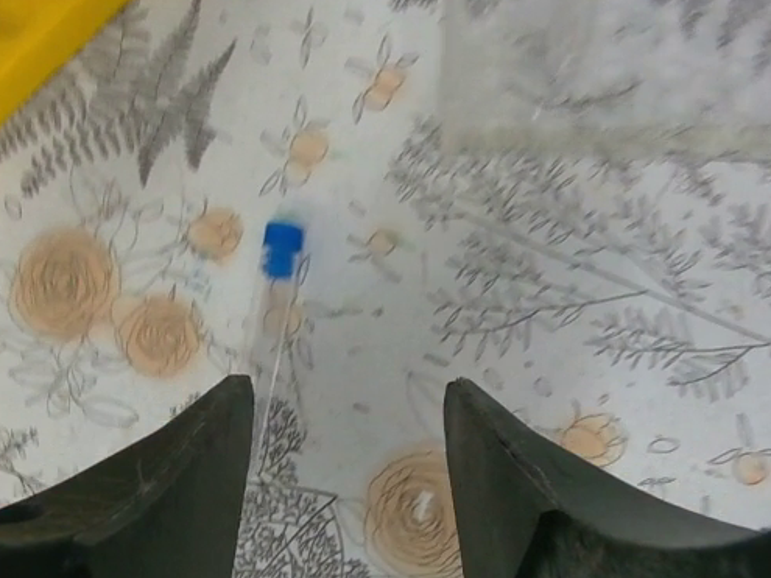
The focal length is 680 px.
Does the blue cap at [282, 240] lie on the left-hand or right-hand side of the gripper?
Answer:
Confirmed: left.
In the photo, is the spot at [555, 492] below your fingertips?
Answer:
Yes.
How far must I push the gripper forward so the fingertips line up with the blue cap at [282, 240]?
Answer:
That'd be 8 centimeters.
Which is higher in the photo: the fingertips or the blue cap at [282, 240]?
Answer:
In the photo, the blue cap at [282, 240] appears higher than the fingertips.
